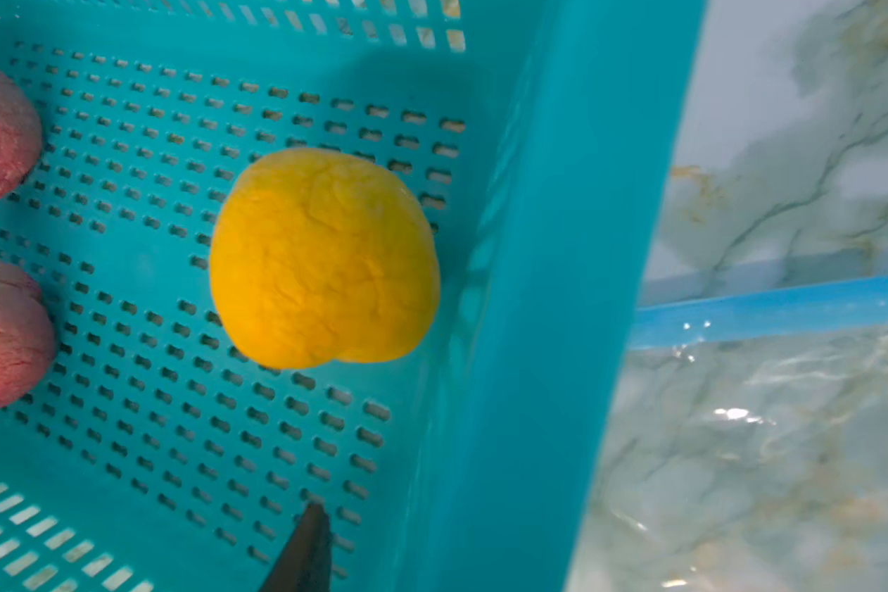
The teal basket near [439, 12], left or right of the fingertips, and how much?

right 1.3 cm

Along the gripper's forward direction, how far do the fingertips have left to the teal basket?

9.0 cm

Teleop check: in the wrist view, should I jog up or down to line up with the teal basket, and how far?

up 8.7 cm

